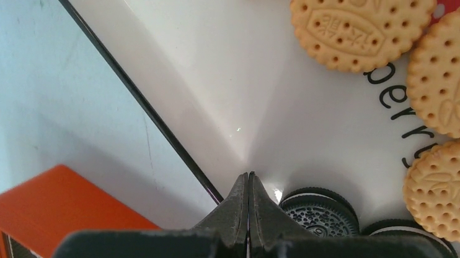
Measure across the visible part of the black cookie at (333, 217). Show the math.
Real size ~ 3.7 cm
Edges: (290, 193), (359, 232)
Size in pixels = sqrt((359 - 290)**2 + (232 - 193)**2) = 79 px
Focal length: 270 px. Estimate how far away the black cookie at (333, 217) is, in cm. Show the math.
Distance from the camera = focal length * real size / size in pixels = 270 * 3.7 / 79 = 12.6 cm
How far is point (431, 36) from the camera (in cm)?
8.8
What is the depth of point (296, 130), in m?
0.125
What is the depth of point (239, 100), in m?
0.130
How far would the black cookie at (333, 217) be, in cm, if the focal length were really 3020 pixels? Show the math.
Distance from the camera = focal length * real size / size in pixels = 3020 * 3.7 / 79 = 141.4 cm
